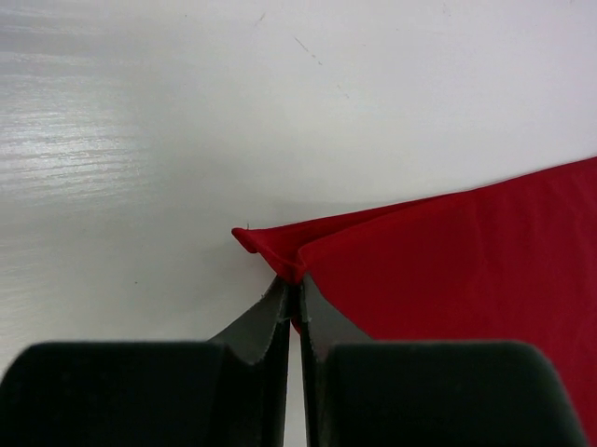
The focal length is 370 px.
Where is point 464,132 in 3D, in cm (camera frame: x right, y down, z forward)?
(11.8, -6.5, 25.6)

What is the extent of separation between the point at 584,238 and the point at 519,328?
10.4 centimetres

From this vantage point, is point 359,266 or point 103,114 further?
point 359,266

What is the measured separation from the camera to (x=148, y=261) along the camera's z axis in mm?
150

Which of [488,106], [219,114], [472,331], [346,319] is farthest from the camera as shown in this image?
[488,106]

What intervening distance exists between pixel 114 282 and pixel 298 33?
151mm

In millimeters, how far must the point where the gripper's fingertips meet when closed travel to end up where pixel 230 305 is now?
38

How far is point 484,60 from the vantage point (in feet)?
0.888

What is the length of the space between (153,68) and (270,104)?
0.055 metres

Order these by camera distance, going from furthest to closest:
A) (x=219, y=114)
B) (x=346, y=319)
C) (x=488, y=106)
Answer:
1. (x=488, y=106)
2. (x=219, y=114)
3. (x=346, y=319)

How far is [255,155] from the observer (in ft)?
0.576

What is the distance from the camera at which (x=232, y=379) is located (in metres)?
0.037

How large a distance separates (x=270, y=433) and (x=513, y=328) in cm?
25.7

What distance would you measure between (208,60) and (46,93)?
67mm

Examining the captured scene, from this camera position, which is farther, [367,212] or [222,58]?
[367,212]

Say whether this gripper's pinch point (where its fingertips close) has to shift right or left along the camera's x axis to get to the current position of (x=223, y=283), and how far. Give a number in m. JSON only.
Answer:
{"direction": "left", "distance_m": 0.031}

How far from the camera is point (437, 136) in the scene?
0.241 metres

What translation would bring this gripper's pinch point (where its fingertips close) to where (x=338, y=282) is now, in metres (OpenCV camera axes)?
(0.024, 0.010, 0.043)

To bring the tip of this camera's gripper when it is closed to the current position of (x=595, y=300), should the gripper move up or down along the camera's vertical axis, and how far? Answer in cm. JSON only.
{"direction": "down", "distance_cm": 4.2}

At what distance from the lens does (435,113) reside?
24.1cm

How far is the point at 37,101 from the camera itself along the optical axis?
13.3cm

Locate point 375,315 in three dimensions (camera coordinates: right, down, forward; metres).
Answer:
(0.044, 0.050, 0.202)

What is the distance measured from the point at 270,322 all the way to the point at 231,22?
0.146 meters

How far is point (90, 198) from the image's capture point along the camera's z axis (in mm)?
140

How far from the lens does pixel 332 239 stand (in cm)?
19.0

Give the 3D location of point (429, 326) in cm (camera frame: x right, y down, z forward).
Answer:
(8.1, 6.2, 22.0)
